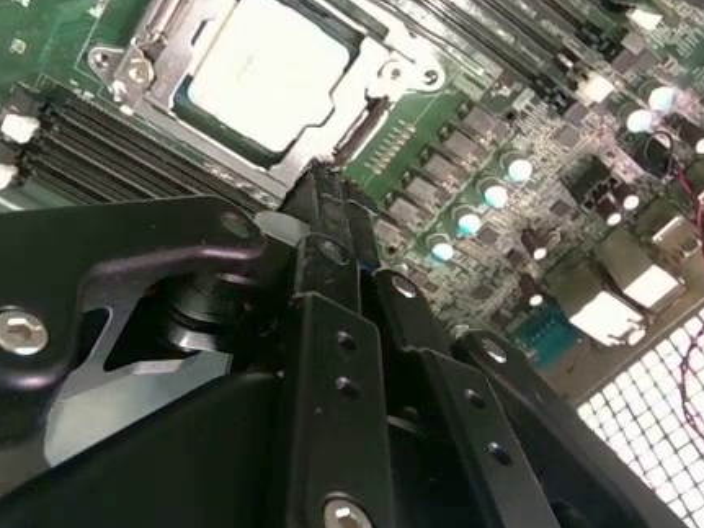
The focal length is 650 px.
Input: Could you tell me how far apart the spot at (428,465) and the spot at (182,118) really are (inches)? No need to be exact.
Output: 6 in
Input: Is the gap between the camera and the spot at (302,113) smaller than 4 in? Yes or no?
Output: No
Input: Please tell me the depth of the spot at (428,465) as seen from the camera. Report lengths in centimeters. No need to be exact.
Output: 9 cm
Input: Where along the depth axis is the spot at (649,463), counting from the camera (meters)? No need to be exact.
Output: 0.22 m
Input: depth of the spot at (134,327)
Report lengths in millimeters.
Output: 104 mm
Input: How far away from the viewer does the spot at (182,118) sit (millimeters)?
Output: 216 mm
